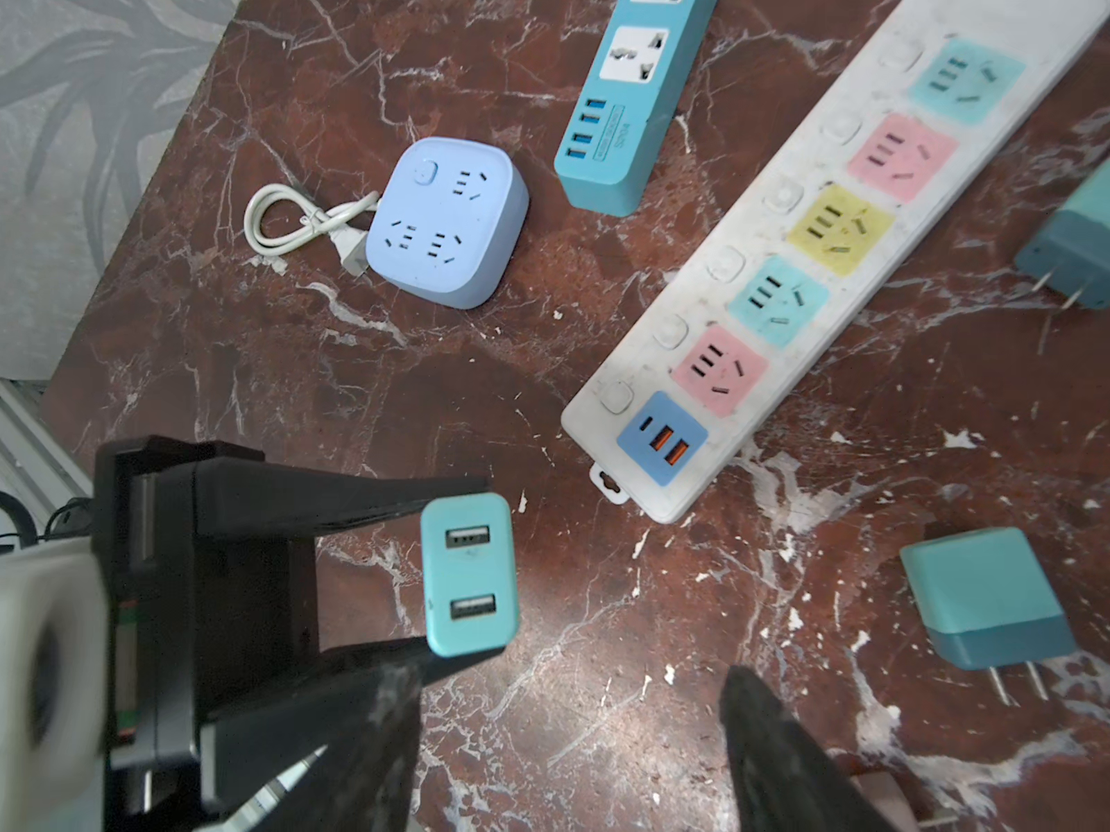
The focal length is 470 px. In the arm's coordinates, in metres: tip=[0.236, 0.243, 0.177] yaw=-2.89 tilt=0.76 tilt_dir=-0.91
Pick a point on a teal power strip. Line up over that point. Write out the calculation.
Teal power strip: at (621, 116)
Where the gripper would land: (673, 586)
Offset right in the image ≈ -0.011 m
Offset up in the image ≈ 0.251 m
Image right, in the arm's axes = (cos(yaw), sin(yaw)) = (cos(-2.89), sin(-2.89)) = (-0.969, -0.249)
Image up, in the arm's axes = (-sin(yaw), cos(yaw)) = (0.249, -0.969)
Move = offset right · image right + offset up · image up = -0.011 · (-0.969, -0.249) + 0.251 · (0.249, -0.969) = (0.073, -0.240) m
New position = tip + move = (0.236, 0.243) + (0.073, -0.240) = (0.309, 0.003) m
Length of the move = √(0.073² + (-0.240)²) = 0.251 m
Lined up to begin with (within 0.02 m)? 0.251 ≥ 0.02, so no
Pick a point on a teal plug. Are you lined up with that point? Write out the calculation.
Teal plug: at (992, 613)
Where the gripper would land: (673, 586)
Offset right in the image ≈ 0.128 m
Offset up in the image ≈ -0.004 m
Image right, in the arm's axes = (cos(yaw), sin(yaw)) = (cos(-2.89), sin(-2.89)) = (-0.969, -0.249)
Image up, in the arm's axes = (-sin(yaw), cos(yaw)) = (0.249, -0.969)
Move = offset right · image right + offset up · image up = 0.128 · (-0.969, -0.249) + (-0.004) · (0.249, -0.969) = (-0.125, -0.028) m
New position = tip + move = (0.236, 0.243) + (-0.125, -0.028) = (0.111, 0.215) m
Length of the move = √((-0.125)² + (-0.028)²) = 0.128 m
Lined up (within 0.02 m)? 0.128 ≥ 0.02, so no
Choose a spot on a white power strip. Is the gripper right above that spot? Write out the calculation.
White power strip: at (959, 64)
Where the gripper would land: (673, 586)
Offset right in the image ≈ 0.150 m
Offset up in the image ≈ 0.228 m
Image right, in the arm's axes = (cos(yaw), sin(yaw)) = (cos(-2.89), sin(-2.89)) = (-0.969, -0.249)
Image up, in the arm's axes = (-sin(yaw), cos(yaw)) = (0.249, -0.969)
Move = offset right · image right + offset up · image up = 0.150 · (-0.969, -0.249) + 0.228 · (0.249, -0.969) = (-0.089, -0.258) m
New position = tip + move = (0.236, 0.243) + (-0.089, -0.258) = (0.147, -0.015) m
Length of the move = √((-0.089)² + (-0.258)²) = 0.273 m
Lined up (within 0.02 m)? 0.273 ≥ 0.02, so no
